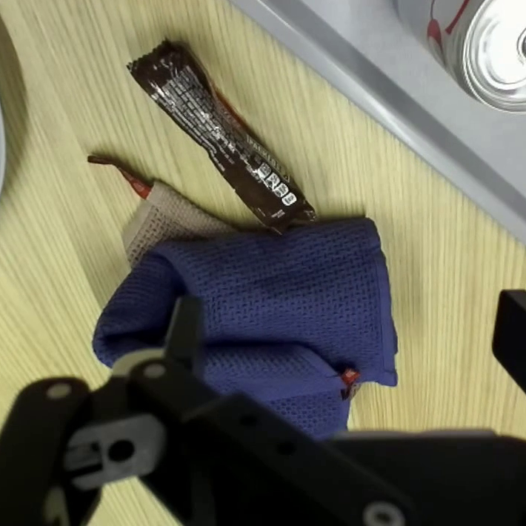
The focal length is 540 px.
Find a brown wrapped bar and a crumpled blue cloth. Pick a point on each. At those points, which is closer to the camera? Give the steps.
Brown wrapped bar: pixel (229, 140), depth ≈ 29.6 cm
Crumpled blue cloth: pixel (280, 289), depth ≈ 33.7 cm
Comparison: 29.6 < 33.7
Closer to the camera: brown wrapped bar
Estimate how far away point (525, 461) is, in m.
0.092
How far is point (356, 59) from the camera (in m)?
0.291
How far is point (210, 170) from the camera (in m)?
0.340
